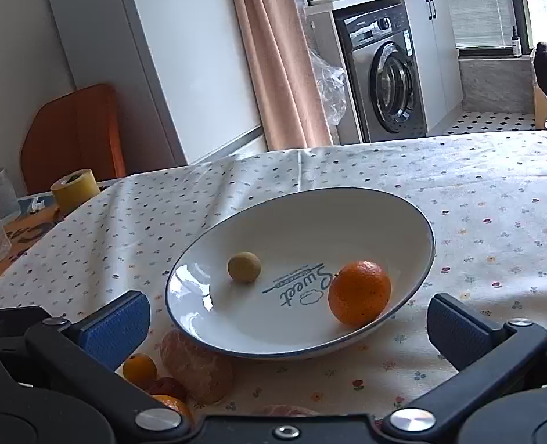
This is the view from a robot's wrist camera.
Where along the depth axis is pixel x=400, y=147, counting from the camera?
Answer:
22.0 inches.
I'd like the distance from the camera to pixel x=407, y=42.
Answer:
79.1 inches.
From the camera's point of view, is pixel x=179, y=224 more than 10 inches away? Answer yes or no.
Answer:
Yes.
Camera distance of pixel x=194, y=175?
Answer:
26.3 inches.
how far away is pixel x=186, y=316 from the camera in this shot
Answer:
12.1 inches.
